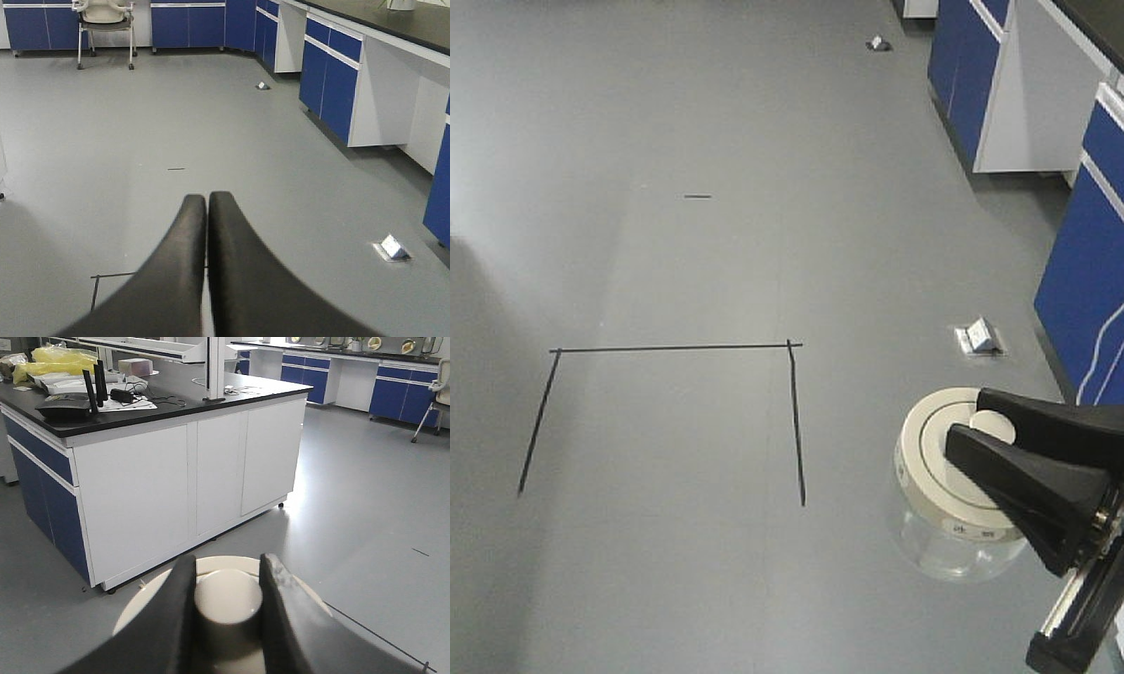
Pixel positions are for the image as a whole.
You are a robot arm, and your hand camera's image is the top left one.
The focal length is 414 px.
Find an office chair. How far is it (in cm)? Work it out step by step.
Pixel: (104, 13)
Endpoints: (78, 24), (133, 20)
Size in pixels = √((133 − 78)² + (24 − 20)²) = 55 px
Physical size ≈ 50.2 cm
Distance from the camera = focal length × physical size / size in pixels = 414 × 50.2 / 55 = 377.9 cm
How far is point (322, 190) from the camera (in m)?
1.988
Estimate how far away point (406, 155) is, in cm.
233.1
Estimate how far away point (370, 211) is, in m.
1.834
